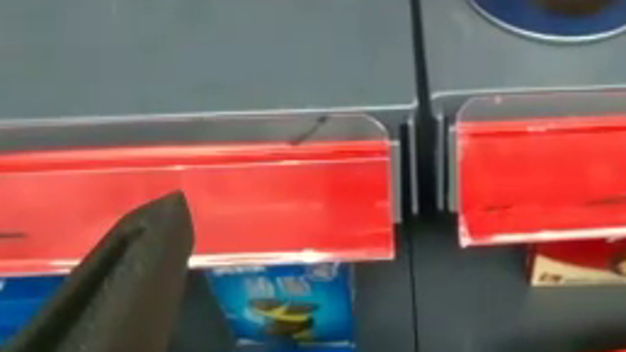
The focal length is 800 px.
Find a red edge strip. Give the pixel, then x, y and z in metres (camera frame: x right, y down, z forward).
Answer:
[37,197], at (-0.081, 0.007, 0.254)

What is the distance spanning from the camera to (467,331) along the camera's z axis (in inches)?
23.10

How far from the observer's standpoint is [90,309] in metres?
0.098

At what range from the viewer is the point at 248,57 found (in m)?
0.263

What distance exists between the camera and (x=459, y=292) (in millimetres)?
607

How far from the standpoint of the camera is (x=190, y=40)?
0.888 feet

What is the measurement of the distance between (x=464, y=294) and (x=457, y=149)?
15.56 inches

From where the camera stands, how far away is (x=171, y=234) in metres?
0.116

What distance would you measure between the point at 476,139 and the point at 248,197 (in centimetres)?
7.0

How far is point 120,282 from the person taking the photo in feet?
0.335

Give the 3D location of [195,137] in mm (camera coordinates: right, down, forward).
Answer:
(-35, -11, 255)

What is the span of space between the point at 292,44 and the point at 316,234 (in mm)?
63

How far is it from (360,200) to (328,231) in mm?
14

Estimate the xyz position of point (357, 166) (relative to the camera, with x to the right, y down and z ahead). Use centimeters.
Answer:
(1.4, -0.3, 23.6)

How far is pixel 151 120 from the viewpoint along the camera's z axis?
0.830 feet

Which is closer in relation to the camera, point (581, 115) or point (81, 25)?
point (581, 115)
